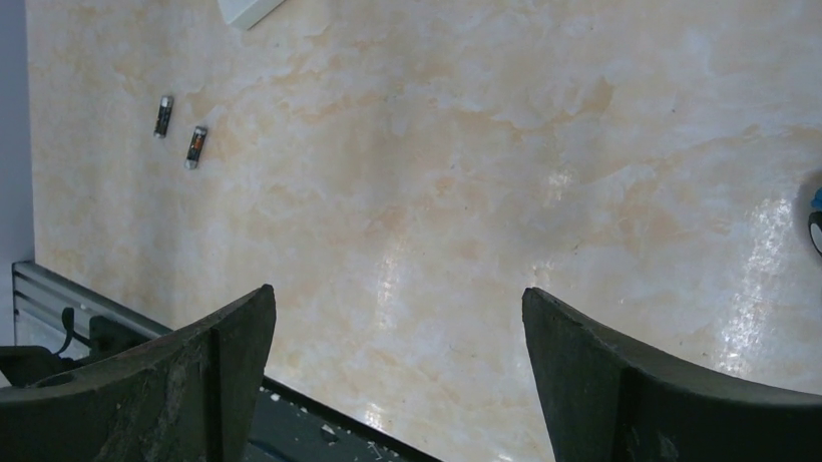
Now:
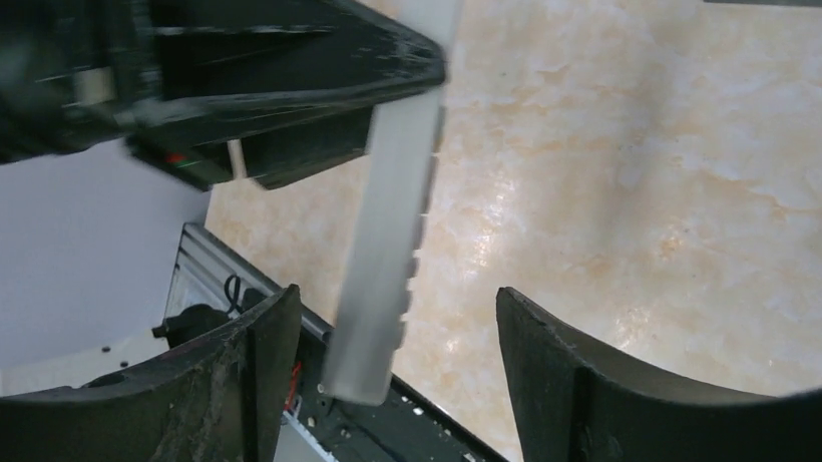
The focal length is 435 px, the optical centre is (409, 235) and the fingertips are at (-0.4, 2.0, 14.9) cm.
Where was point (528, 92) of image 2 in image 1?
[302, 59]
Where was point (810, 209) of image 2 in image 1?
[538, 127]
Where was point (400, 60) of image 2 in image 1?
out of view
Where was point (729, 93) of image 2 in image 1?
[460, 31]
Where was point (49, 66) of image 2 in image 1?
out of view
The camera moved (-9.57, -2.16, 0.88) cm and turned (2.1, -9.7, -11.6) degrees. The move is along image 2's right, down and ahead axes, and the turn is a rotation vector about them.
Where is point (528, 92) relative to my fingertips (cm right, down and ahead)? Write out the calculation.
Match in image 1: (302, 59)
Lens distortion: small
Corrected for the turn = (302, 59) rotated by (-2.1, 9.7, 11.6) degrees = (413, 71)
Disparity in x = 413 − 528 = -115 px
Pixels from centre = 413 − 409 = 4 px
Depth = (focal length × move right − pixels from centre × move ahead) ÷ disparity = (435 × (-9.57) − 4 × 0.88) ÷ (-115) = (-4162.95 − 3.52) ÷ (-115) = -4166.47 ÷ (-115) = 36.2 cm
Right of the camera = (x − centre x) × depth ÷ focal length = (528 − 409) × 36.2 ÷ 435 = 9.9 cm
Down from the camera = (y − centre y) × depth ÷ focal length = (92 − 235) × 36.2 ÷ 435 = -11.9 cm
From the fingertips = (right, down, depth) − fingertips = (9.9, -11.9, 36.2) − (-0.4, 2.0, 14.9) = (10.3, -13.9, 21.3) cm
Between the fingers? no
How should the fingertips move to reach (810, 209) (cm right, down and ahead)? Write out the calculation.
Match in image 1: (538, 127)
Lens distortion: small
Corrected for the turn = (538, 127) rotated by (-2.1, 9.7, 11.6) degrees = (641, 174)
Disparity in x = 641 − 810 = -169 px
Pixels from centre = 641 − 409 = 232 px
Depth = (focal length × move right − pixels from centre × move ahead) ÷ disparity = (435 × (-9.57) − 232 × 0.88) ÷ (-169) = (-4162.95 − 204.16) ÷ (-169) = -4367.11 ÷ (-169) = 25.8 cm
Right of the camera ≈ 24.2 cm
Down from the camera ≈ -1.5 cm
From the fingertips = (right, down, depth) − fingertips = (24.2, -1.5, 25.8) − (-0.4, 2.0, 14.9) = (24.6, -3.5, 10.9) cm
Between the fingers? no
